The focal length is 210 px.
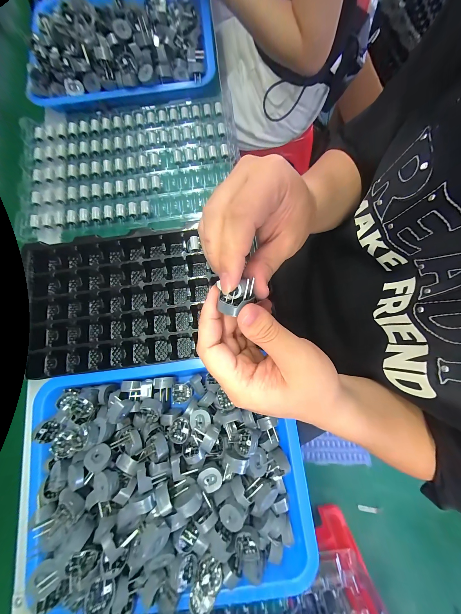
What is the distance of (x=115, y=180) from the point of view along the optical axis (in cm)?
34.9

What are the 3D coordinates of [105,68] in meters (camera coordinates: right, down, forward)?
(-0.204, -0.390, 0.346)

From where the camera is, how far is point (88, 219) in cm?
34.1

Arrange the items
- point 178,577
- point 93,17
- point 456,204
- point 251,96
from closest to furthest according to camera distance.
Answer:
point 456,204, point 178,577, point 93,17, point 251,96

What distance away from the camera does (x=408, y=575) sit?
858 millimetres

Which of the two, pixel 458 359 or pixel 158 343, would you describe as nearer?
pixel 458 359

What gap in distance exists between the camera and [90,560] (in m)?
0.220

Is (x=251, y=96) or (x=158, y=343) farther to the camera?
(x=251, y=96)

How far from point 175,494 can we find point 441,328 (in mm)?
319

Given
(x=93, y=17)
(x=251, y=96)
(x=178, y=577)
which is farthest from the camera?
(x=251, y=96)

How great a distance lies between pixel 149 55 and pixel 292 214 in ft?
1.417

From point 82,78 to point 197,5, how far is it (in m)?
0.256

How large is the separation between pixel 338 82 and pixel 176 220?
2.139 feet

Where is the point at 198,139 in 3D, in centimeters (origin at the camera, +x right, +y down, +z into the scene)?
(-5.3, -27.9, 35.4)

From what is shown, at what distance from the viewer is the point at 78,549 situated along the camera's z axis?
8.36 inches

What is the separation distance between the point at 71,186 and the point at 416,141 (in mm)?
460

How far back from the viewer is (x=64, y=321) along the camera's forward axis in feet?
0.968

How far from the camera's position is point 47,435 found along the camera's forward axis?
10.53 inches

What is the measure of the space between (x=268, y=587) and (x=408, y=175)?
45.5 centimetres

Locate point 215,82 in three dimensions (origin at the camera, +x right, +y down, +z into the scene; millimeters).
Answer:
(-26, -388, 366)

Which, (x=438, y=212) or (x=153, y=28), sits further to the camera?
(x=153, y=28)

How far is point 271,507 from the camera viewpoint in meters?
0.249

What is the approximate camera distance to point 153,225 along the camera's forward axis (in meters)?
0.332
